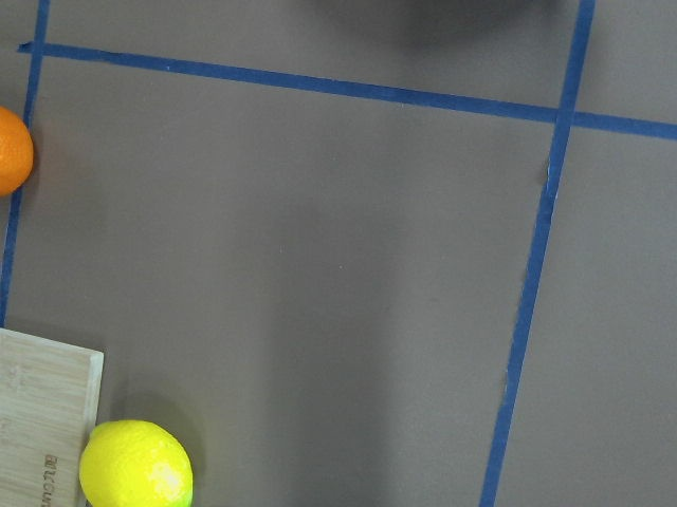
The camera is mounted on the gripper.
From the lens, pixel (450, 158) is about 14 in away.
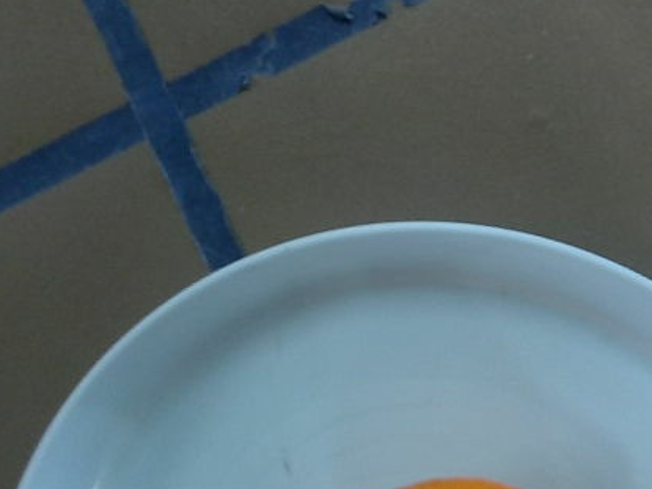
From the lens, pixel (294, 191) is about 7 in away.
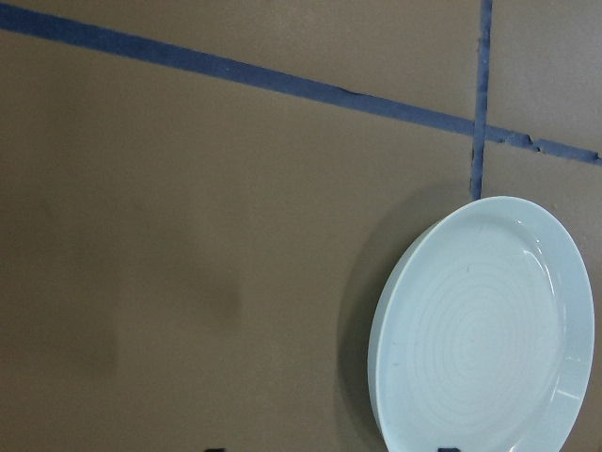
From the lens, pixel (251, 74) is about 8 in away.
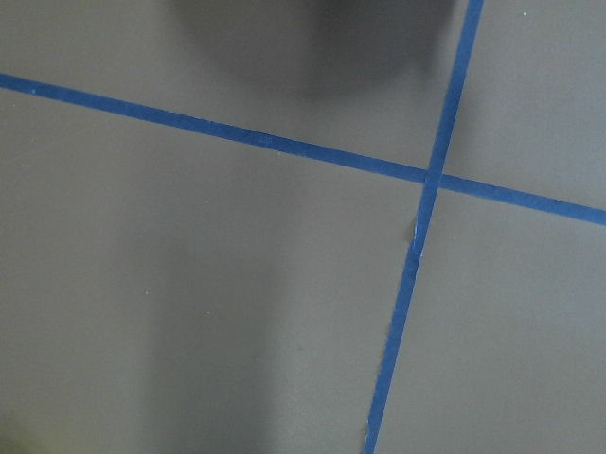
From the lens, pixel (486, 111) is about 12 in away.
